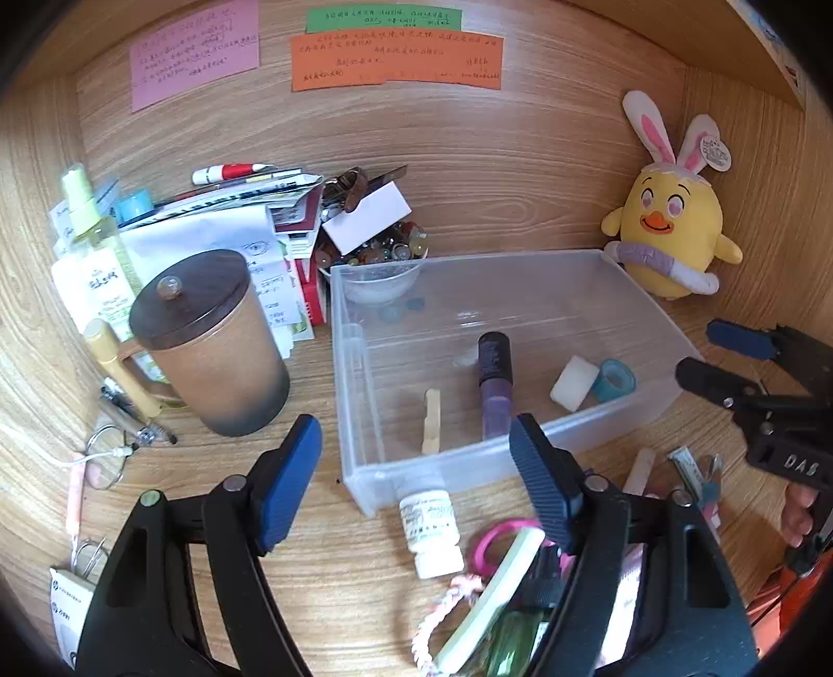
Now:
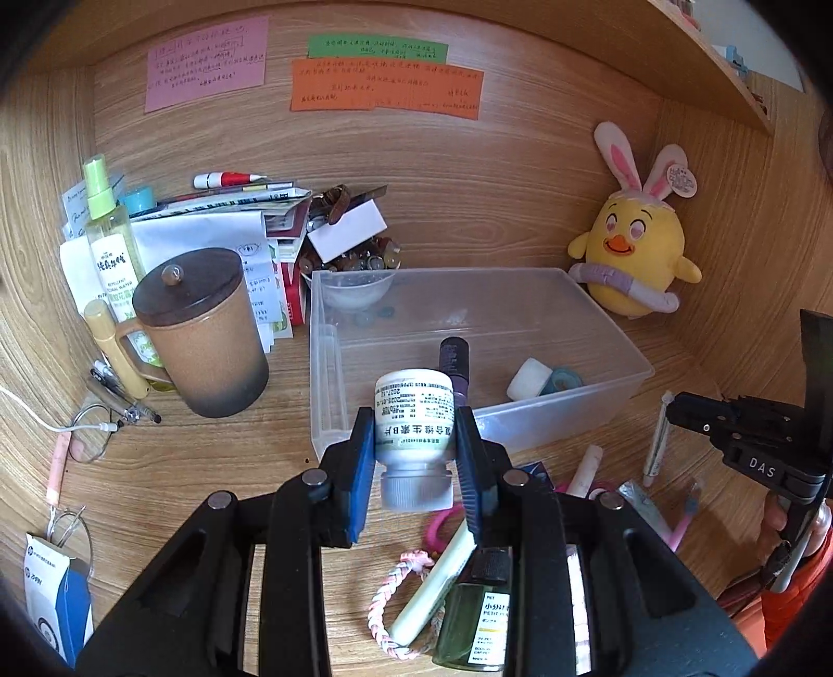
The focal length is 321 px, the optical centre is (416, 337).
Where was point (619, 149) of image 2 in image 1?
[650, 120]
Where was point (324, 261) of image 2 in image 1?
[343, 253]
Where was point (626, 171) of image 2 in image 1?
[658, 143]
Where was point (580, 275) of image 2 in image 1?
[618, 255]
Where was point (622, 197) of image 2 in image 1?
[656, 171]
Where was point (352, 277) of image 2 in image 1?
[375, 270]
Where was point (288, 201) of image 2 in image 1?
[297, 190]
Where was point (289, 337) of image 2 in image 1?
[310, 338]
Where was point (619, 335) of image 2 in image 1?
[669, 324]
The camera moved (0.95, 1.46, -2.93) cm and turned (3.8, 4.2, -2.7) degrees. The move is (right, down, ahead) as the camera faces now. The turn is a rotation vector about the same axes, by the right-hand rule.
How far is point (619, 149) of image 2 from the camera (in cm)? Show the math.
Same point in image 1: (650, 120)
Lens distortion: too large to triangulate
Estimated depth ≈ 32.0 cm
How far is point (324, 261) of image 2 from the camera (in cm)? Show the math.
Same point in image 1: (343, 253)
Lens distortion: small
Corrected for the turn = (343, 253) rotated by (-3.8, -4.2, 2.7) degrees = (323, 270)
Disparity in y = 270 - 261 = 9 px, too small to triangulate
Estimated depth ≈ 29.4 cm
